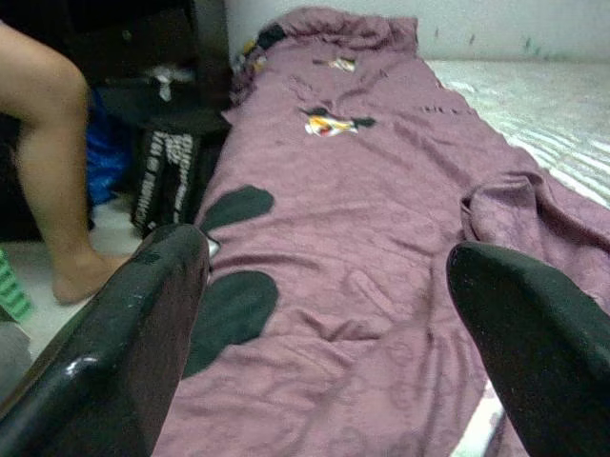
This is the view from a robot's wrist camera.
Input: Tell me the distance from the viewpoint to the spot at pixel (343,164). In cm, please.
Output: About 50.0 cm
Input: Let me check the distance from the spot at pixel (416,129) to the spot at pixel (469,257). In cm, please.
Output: About 57.4 cm
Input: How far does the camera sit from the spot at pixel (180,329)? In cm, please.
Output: About 8.2 cm
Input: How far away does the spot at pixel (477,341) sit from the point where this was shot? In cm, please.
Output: About 9.3 cm
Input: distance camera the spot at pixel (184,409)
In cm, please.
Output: About 21.3 cm
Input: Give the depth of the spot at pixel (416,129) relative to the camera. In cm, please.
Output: About 62.5 cm
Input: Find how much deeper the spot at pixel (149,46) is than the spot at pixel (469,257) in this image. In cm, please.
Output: About 83.9 cm
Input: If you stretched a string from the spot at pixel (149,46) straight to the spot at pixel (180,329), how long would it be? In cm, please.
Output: About 102.9 cm
